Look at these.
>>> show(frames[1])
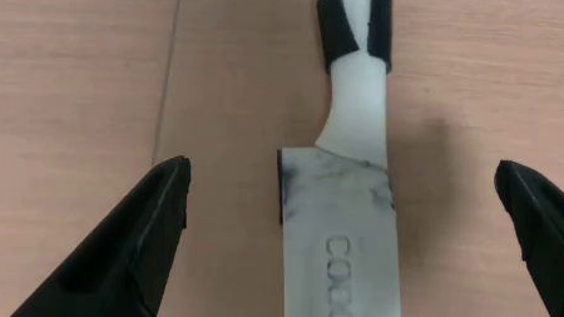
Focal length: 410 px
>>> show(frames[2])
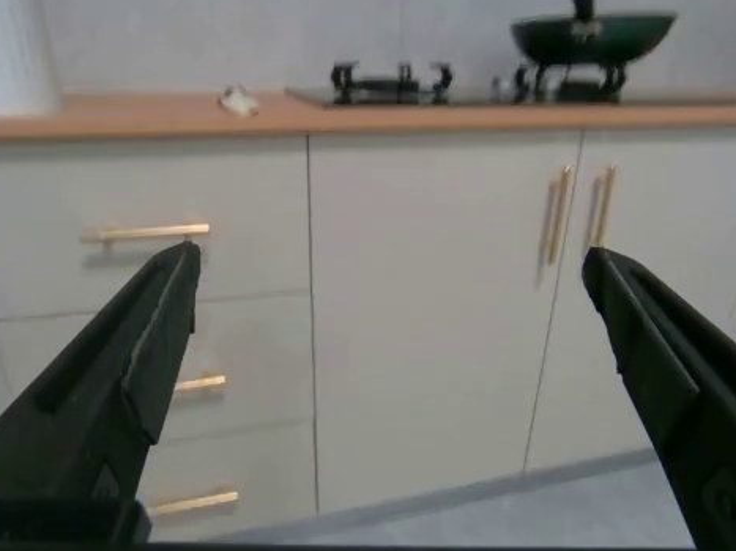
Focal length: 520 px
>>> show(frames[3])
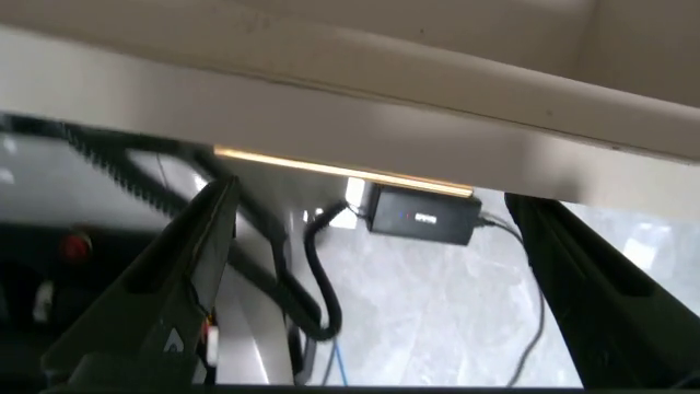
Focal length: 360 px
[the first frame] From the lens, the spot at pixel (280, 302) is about 143mm away.
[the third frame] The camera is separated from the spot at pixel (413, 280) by 776mm.
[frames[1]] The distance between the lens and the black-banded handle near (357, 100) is 148mm.
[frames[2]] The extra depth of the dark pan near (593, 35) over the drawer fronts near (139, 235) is 292mm.
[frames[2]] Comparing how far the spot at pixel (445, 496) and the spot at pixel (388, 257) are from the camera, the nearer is the spot at pixel (388, 257).
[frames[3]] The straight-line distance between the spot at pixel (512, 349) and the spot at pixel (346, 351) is 424mm.
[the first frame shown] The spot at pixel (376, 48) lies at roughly 154mm from the camera.
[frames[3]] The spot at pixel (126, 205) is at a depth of 396mm.
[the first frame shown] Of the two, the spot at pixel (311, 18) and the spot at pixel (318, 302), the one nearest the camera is the spot at pixel (318, 302).
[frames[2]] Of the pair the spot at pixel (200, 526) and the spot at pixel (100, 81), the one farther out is the spot at pixel (100, 81).
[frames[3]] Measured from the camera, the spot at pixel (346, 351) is 852mm away.
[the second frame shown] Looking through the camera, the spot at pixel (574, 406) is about 1052mm away.
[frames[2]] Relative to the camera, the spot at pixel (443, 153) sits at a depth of 718mm.
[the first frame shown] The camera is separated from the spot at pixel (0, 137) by 171mm.
